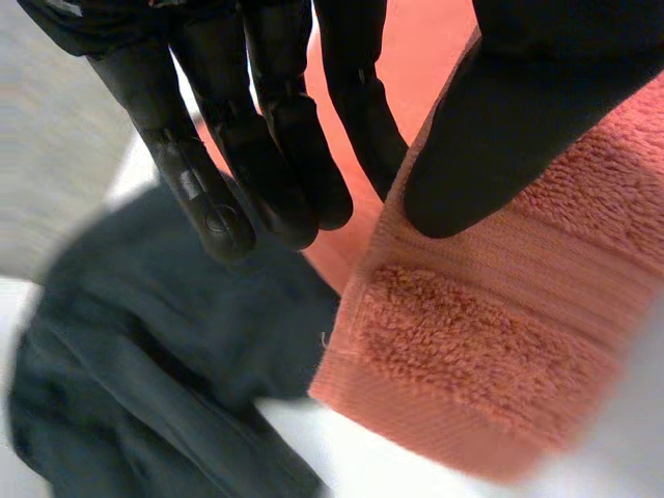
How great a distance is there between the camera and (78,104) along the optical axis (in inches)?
24.05

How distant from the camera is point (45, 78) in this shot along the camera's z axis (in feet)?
1.890

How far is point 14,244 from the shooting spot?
62.6 centimetres

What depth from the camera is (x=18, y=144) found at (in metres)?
0.584

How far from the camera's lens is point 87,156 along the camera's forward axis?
2.109ft

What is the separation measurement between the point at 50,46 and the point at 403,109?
0.583 metres

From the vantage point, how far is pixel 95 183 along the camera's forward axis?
2.079ft

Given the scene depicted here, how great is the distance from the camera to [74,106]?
1.996 ft

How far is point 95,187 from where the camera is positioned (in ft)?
2.056

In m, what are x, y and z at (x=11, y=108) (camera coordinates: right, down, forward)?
(-0.450, -0.202, 0.566)

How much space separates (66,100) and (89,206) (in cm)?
16.0

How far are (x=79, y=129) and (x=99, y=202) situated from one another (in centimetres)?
13.1

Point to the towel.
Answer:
(498, 343)

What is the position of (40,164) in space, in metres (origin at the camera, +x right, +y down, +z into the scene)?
(-0.441, -0.133, 0.609)
